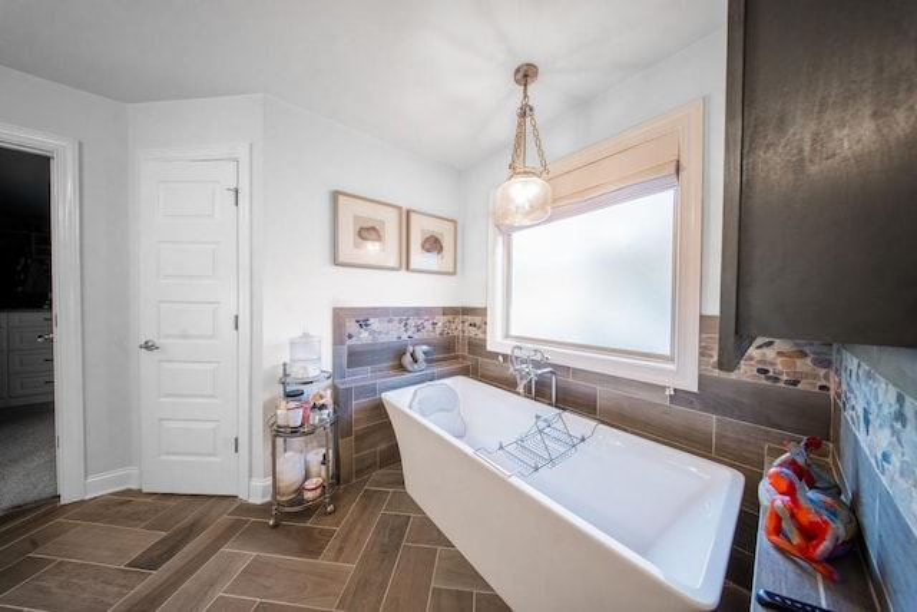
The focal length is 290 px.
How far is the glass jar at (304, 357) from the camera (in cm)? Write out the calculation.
Edges: (305, 331), (305, 378)
True size ≈ 31.5 cm
Size in the image = 378 - 331 = 47 px
Depth = focal length · true size / size in the image = 290 · 31.5 / 47 = 194.4 cm
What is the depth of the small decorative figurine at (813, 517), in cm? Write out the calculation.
Edges: (778, 456), (833, 579)
True size ≈ 36.0 cm
Size in the image = √((833 - 778)² + (579 - 456)²) = 135 px
Depth = focal length · true size / size in the image = 290 · 36.0 / 135 = 77.3 cm
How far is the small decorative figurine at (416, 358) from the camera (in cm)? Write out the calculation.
Edges: (401, 358), (427, 358)
True size ≈ 20.8 cm
Size in the image = 427 - 401 = 26 px
Depth = focal length · true size / size in the image = 290 · 20.8 / 26 = 232.0 cm
